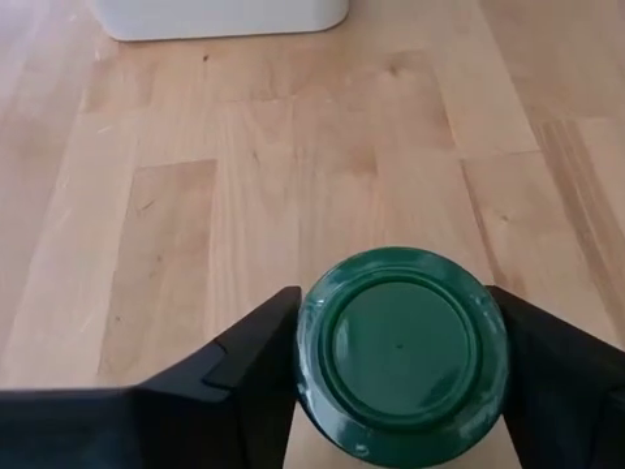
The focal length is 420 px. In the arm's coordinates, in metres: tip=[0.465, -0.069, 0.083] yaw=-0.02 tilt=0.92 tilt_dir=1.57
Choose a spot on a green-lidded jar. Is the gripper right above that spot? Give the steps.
Green-lidded jar: at (400, 352)
Going straight down, the gripper lands at: (390, 312)
Offset right in the image: about 0.000 m
Offset up in the image: about -0.018 m
Image right, in the arm's axes = (cos(yaw), sin(yaw)) = (cos(-0.02), sin(-0.02)) = (1.000, -0.020)
Image up, in the arm's axes = (-sin(yaw), cos(yaw)) = (0.020, 1.000)
Move = offset right * image right + offset up * image up = 0.000 * (1.000, -0.020) + (-0.018) * (0.020, 1.000) = (0.000, -0.018) m
Target = tip + move = (0.465, -0.069) + (0.000, -0.018) = (0.465, -0.087) m
Length of the move = sqrt(0.000^2 + (-0.018)^2) = 0.018 m
Lined up (within 0.02 m)? 0.018 < 0.02, so yes
